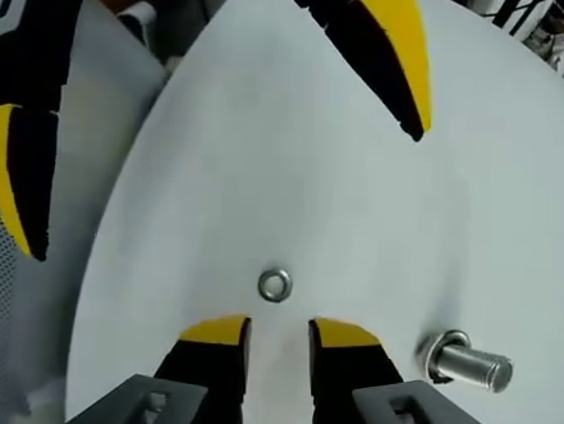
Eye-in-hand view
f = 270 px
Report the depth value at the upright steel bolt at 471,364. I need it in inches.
About 3.8 in.
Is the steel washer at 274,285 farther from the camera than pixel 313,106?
nope
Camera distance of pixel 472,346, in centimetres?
I'd estimate 14.1 cm.
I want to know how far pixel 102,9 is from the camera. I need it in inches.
4.7 in from the camera.
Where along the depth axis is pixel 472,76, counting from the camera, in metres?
Pixel 472,76 sits about 0.202 m away.
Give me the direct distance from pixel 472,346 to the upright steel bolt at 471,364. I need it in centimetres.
It comes to 6.3 cm.
